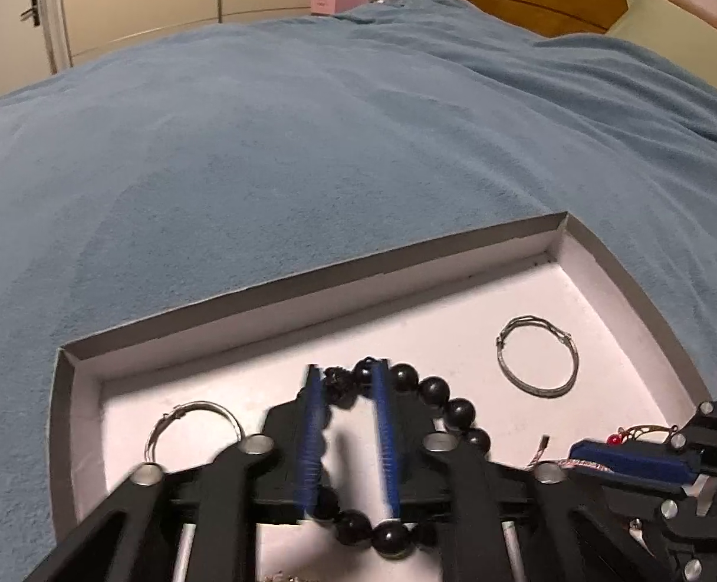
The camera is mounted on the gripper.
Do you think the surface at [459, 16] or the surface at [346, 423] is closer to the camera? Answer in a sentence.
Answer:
Of the surface at [459, 16] and the surface at [346, 423], the one in front from the camera's view is the surface at [346, 423].
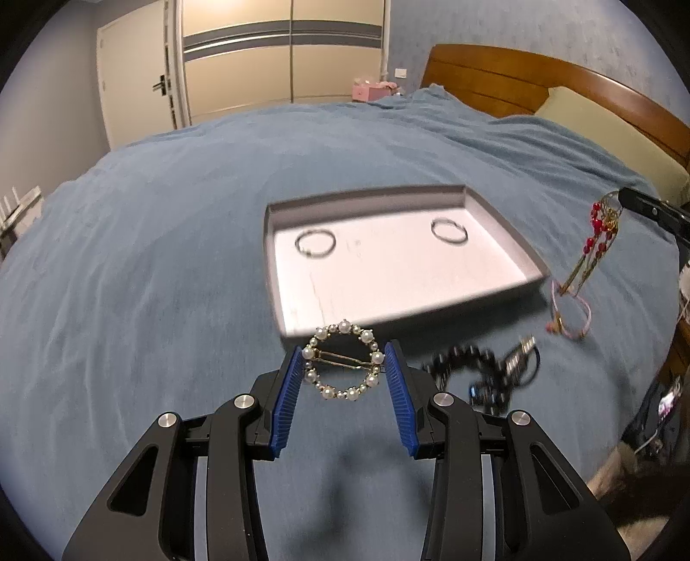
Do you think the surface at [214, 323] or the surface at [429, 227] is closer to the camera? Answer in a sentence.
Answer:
Of the surface at [214, 323] and the surface at [429, 227], the one in front from the camera's view is the surface at [214, 323].
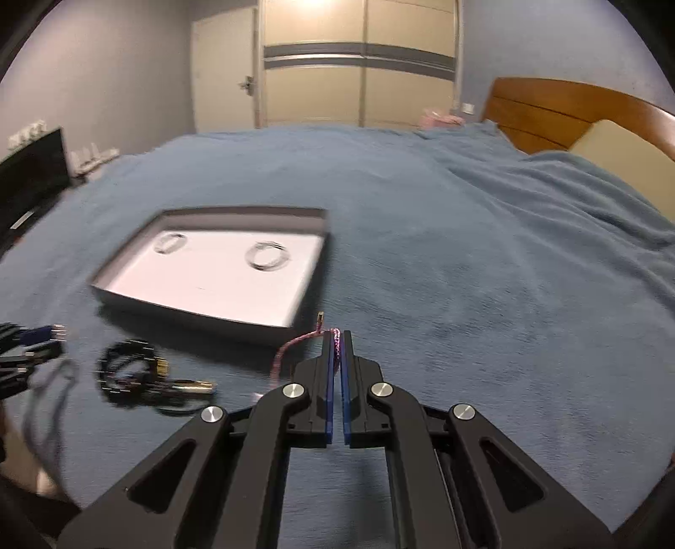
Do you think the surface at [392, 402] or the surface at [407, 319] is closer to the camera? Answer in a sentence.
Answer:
Of the surface at [392, 402] and the surface at [407, 319], the one in front from the camera's view is the surface at [392, 402].
